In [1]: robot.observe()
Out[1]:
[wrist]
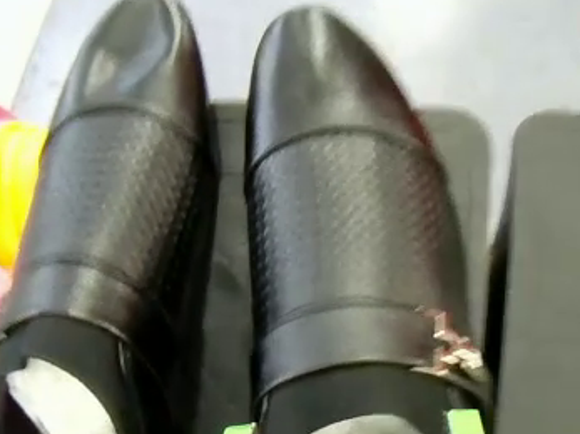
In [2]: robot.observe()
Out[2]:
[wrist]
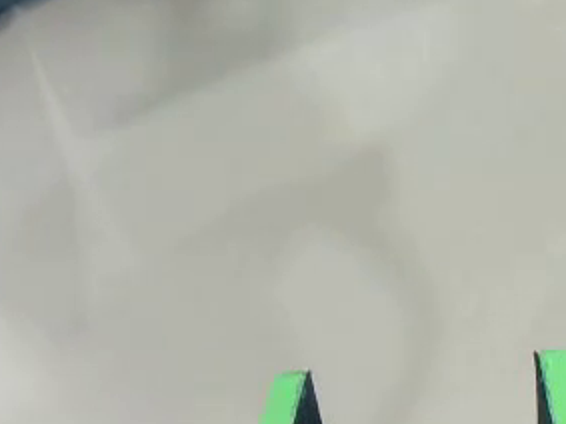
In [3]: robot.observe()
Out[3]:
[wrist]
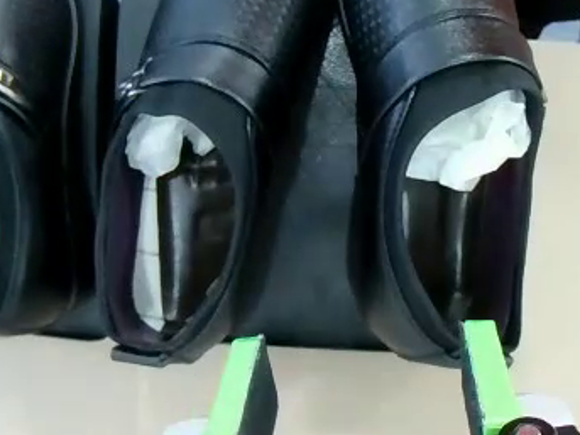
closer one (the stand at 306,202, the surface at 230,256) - The surface at 230,256
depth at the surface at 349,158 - 32 centimeters
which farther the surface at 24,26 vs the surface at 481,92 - The surface at 24,26
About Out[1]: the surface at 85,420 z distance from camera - 23 centimeters
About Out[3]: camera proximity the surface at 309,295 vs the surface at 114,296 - The surface at 114,296
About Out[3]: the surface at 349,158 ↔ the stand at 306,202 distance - 3 centimeters
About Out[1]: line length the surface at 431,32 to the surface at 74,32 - 104 centimeters
